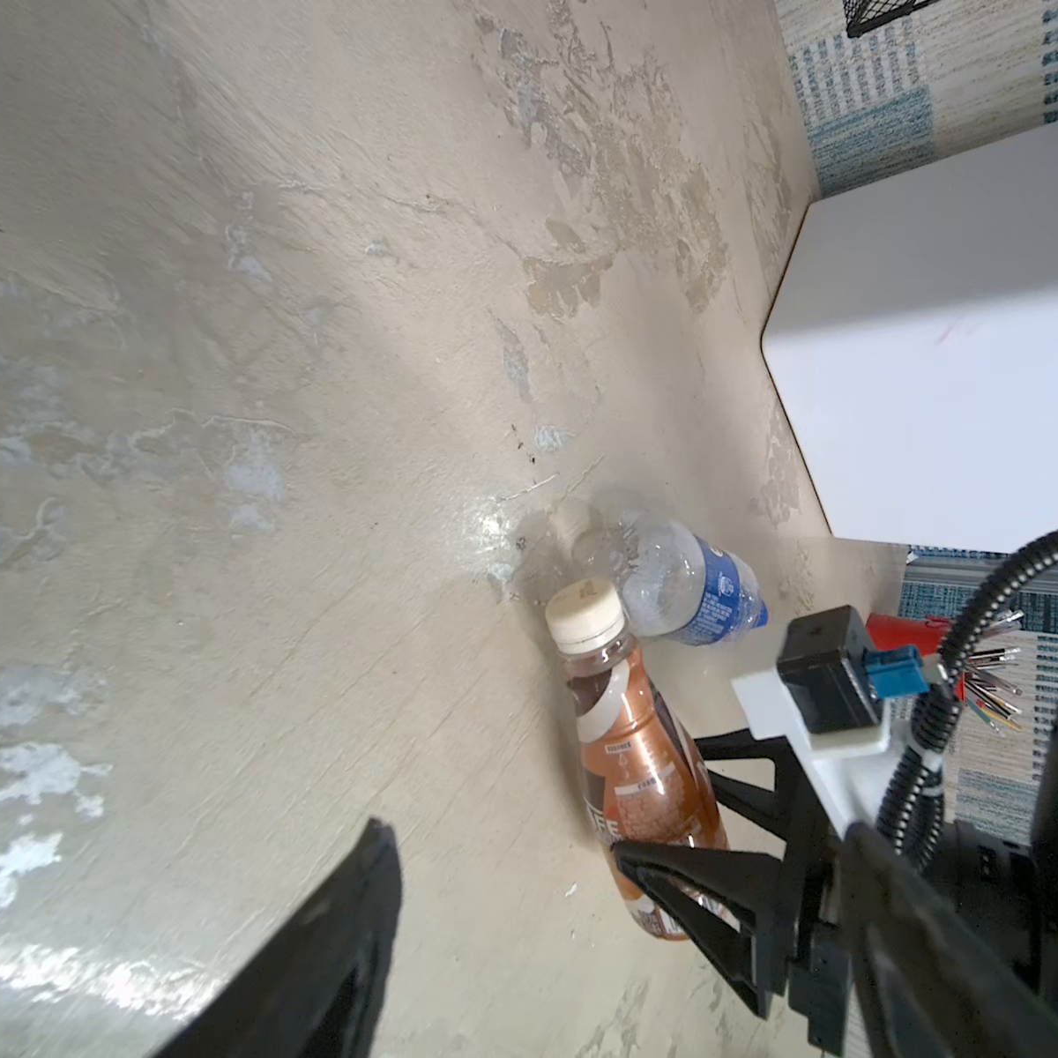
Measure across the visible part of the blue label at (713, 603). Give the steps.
Real size ≈ 4.9 cm
Endpoints: (700, 644), (729, 555)
Size in the image = √((729 - 700)² + (644 - 555)²) = 94 px
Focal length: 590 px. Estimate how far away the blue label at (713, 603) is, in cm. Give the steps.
Depth = focal length × real size / size in the image = 590 × 4.9 / 94 = 30.8 cm
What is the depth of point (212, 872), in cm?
18.1
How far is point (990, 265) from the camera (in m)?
0.401
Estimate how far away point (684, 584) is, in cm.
29.6
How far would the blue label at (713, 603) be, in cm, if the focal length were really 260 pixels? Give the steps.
Depth = focal length × real size / size in the image = 260 × 4.9 / 94 = 13.6 cm
